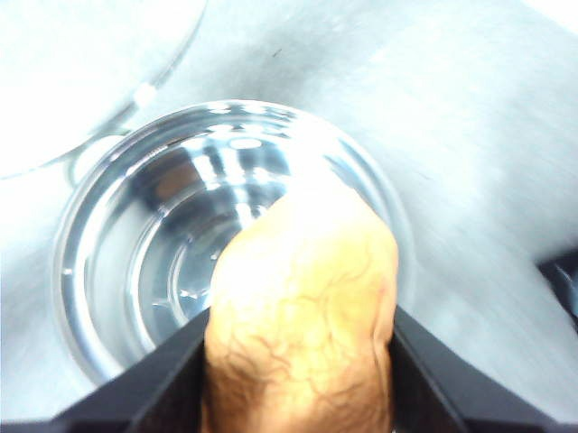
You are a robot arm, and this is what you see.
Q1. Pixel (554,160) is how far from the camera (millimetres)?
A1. about 450 millimetres

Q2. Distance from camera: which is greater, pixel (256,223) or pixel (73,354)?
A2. pixel (73,354)

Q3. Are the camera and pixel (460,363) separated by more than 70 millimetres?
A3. yes

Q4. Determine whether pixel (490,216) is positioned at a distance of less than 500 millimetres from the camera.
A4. yes

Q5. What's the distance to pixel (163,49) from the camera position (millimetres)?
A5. about 493 millimetres

